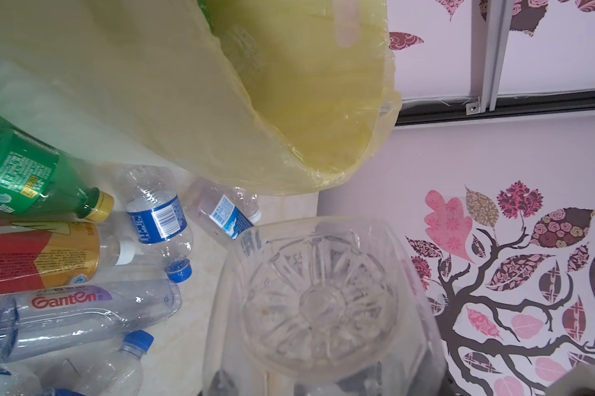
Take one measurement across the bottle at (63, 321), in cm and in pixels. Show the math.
Real span ≈ 5.5 cm
Edge pixels: (55, 288), (69, 346)
Apparent span = √((69 - 55)² + (346 - 288)²) = 60 px
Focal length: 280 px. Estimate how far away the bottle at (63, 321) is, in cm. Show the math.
Depth = focal length · real span / apparent span = 280 · 5.5 / 60 = 25.7 cm
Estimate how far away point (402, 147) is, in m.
0.779
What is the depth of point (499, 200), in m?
0.656
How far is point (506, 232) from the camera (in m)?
0.641
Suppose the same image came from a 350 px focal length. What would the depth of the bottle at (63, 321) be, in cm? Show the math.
Depth = focal length · real span / apparent span = 350 · 5.5 / 60 = 32.1 cm
